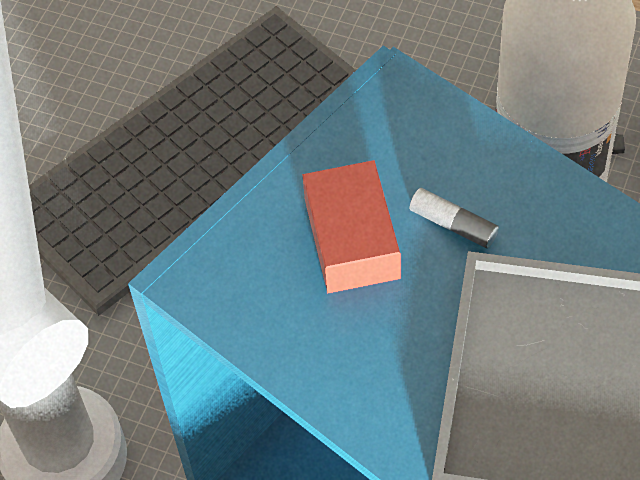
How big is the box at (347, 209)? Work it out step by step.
Physical span ≈ 6.8 cm
Edges: (338, 167), (366, 285)
Apparent span = √((366 − 338)² + (285 − 167)²) = 121 px
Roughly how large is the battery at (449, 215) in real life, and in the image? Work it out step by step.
Physical span ≈ 5.2 cm
Edges: (412, 197), (494, 238)
Apparent span = √((494 − 412)² + (238 − 197)²) = 92 px
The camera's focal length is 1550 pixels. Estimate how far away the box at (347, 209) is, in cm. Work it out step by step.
Distance = focal length × physical span / apparent span = 1550 × 6.8 / 121 = 87.1 cm
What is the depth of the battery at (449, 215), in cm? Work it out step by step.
Distance = focal length × physical span / apparent span = 1550 × 5.2 / 92 = 87.6 cm
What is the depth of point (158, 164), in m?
1.250
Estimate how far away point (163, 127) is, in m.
1.269
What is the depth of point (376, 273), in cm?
84.6
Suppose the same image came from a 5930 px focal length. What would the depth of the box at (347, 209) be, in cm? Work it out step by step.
Distance = focal length × physical span / apparent span = 5930 × 6.8 / 121 = 333.3 cm
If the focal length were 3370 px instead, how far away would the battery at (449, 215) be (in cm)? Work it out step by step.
Distance = focal length × physical span / apparent span = 3370 × 5.2 / 92 = 190.5 cm
